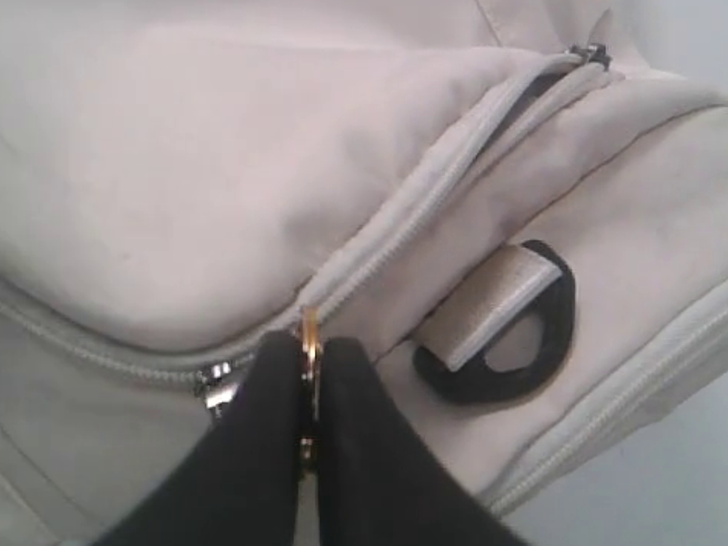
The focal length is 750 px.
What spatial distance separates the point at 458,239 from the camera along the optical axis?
0.20 meters

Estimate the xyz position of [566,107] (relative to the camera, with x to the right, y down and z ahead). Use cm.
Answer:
(5.3, -4.3, 19.9)

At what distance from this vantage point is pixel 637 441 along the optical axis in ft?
1.49

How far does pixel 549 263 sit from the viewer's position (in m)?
0.19

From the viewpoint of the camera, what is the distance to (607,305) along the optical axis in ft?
0.66

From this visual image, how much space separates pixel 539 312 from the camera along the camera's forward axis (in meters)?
0.20

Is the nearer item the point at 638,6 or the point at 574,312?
the point at 574,312

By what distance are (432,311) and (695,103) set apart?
0.09 metres

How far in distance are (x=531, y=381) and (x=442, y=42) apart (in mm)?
128

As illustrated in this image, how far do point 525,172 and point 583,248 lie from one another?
0.03m

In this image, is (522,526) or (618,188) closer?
(618,188)

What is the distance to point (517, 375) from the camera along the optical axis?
19.5cm

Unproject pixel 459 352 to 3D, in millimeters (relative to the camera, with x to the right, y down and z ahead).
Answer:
(23, 19, 189)

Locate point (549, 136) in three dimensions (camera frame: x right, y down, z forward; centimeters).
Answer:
(4.8, -3.5, 19.6)

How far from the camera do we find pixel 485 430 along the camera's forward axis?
0.19 m

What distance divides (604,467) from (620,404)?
267 mm

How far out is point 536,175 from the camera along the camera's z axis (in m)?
0.20

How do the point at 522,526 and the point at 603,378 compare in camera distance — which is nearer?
the point at 603,378

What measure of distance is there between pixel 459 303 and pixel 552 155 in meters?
0.04

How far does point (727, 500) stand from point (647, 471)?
0.06 m

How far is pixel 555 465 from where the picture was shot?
198 millimetres
